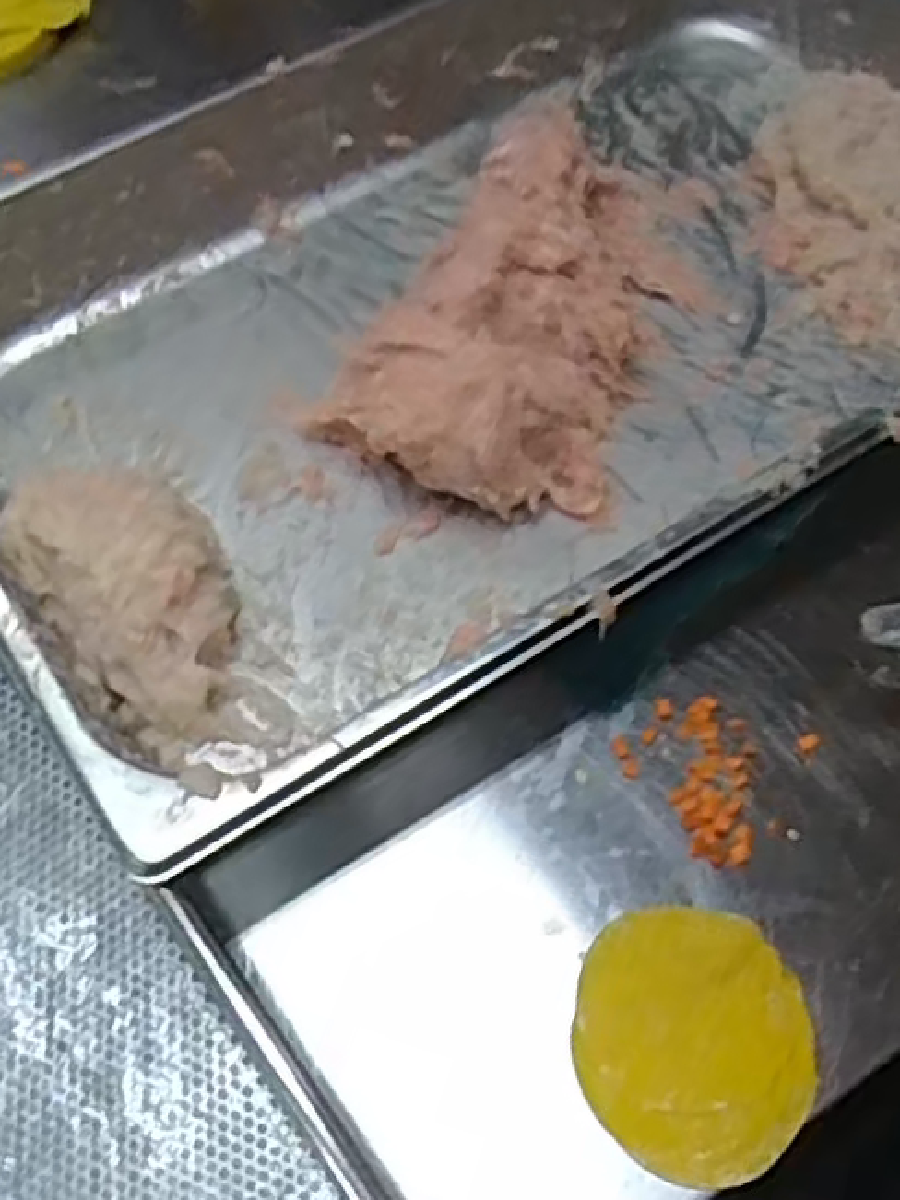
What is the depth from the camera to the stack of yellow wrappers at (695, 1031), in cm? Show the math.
Edges: (695, 909), (695, 1191)
Real span across the view ≈ 10.4 cm
Span in pixels = 1191 - 909 = 282 px
Focal length ≈ 1150 px
Distance = focal length * real span / span in pixels = 1150 * 10.4 / 282 = 42.4 cm
